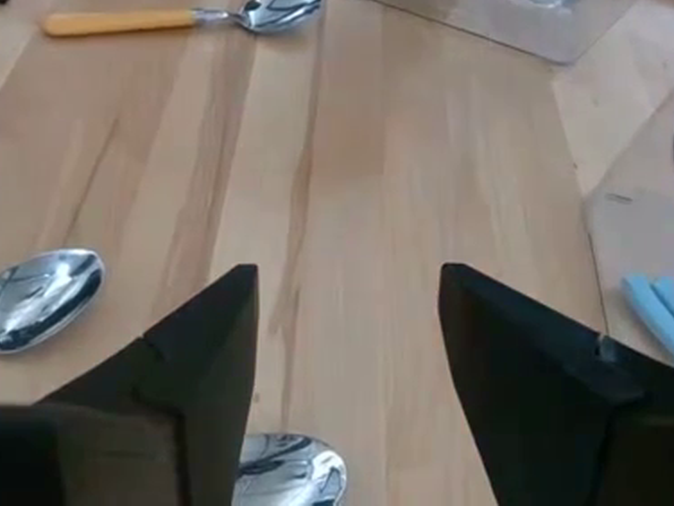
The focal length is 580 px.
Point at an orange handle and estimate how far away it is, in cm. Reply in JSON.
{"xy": [67, 24], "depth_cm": 36.4}
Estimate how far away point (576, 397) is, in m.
0.063
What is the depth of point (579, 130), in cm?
42.3
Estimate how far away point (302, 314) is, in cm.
28.6
